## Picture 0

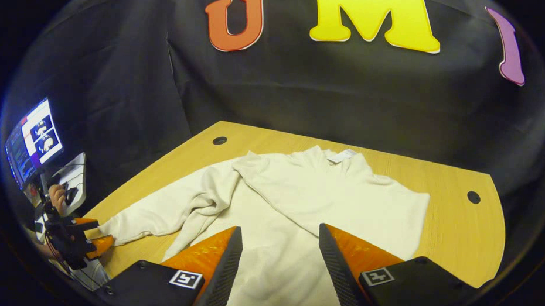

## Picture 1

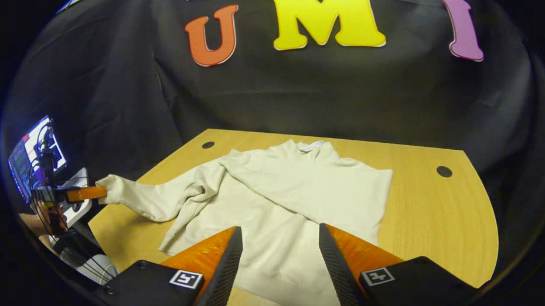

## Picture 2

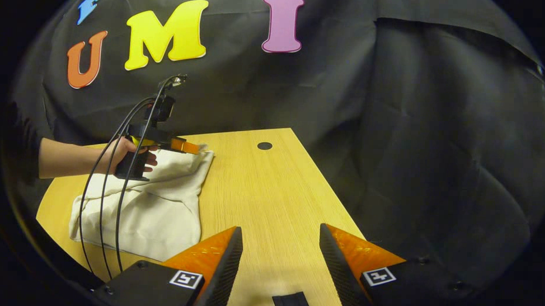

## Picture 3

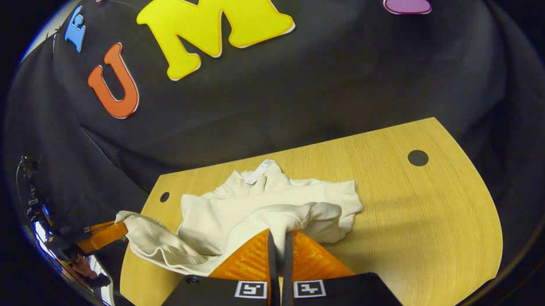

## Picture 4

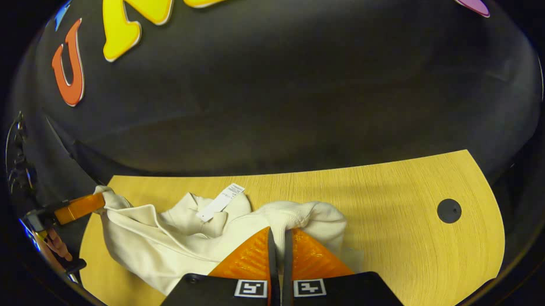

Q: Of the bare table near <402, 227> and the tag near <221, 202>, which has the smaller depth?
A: the bare table
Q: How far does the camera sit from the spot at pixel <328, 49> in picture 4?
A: 196mm
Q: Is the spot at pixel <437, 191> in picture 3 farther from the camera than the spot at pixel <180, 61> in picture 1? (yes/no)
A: no
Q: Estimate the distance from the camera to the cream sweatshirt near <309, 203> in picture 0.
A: 398mm
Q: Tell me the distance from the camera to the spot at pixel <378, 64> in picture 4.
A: 198mm
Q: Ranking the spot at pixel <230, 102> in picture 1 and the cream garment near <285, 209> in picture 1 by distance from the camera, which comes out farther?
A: the spot at pixel <230, 102> in picture 1
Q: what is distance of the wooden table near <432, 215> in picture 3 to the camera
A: 256mm
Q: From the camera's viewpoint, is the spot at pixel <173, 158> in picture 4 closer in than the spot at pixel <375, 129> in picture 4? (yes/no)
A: no
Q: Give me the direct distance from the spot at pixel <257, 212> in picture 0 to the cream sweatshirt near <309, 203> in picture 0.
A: 116mm
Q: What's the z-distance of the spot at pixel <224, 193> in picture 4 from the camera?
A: 384mm
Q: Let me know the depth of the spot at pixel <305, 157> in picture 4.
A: 353mm
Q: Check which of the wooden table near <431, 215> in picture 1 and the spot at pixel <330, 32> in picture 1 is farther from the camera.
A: the spot at pixel <330, 32> in picture 1
